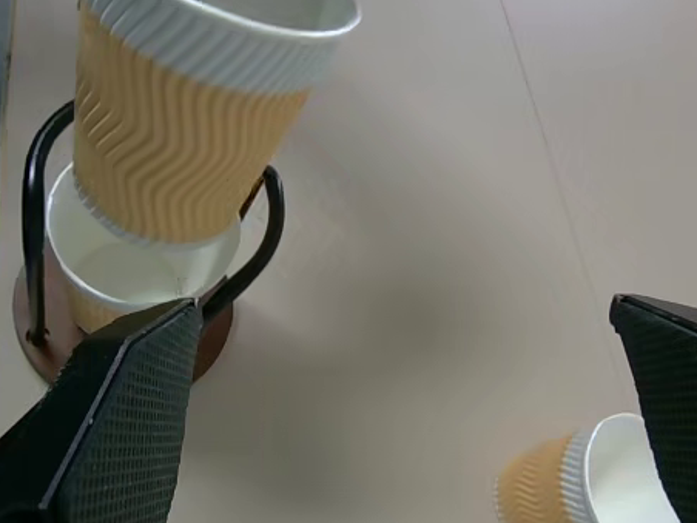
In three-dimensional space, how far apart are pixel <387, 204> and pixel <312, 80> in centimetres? 24.6
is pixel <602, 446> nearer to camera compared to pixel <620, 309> no
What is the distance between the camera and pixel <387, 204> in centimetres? 41.1
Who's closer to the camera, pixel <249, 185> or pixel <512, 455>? pixel <249, 185>
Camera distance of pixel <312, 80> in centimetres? 16.8
